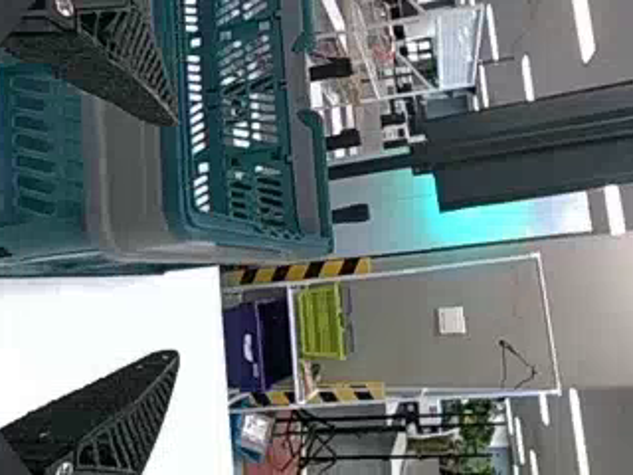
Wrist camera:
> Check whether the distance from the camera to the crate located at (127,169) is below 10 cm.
No
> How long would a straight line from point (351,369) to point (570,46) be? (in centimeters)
393 cm
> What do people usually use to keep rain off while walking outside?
An umbrella
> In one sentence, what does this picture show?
A sideways view from a gripper shows a teal and grey basket on a white surface, with a large indoor workspace behind it.
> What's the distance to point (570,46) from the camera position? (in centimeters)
403 cm
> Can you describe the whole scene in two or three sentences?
The camera looks sideways into a bright indoor space, with black ridged gripper fingers at the left and a teal and grey slotted basket on a white surface. Behind it, a white-framed grey panel stands near purple and yellow-green containers and strips of black and yellow hazard tape. Long ceiling lights, racks and some green leaves are visible further back.
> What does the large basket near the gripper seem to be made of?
It seems to be made of plastic.
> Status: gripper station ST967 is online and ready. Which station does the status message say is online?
ST967
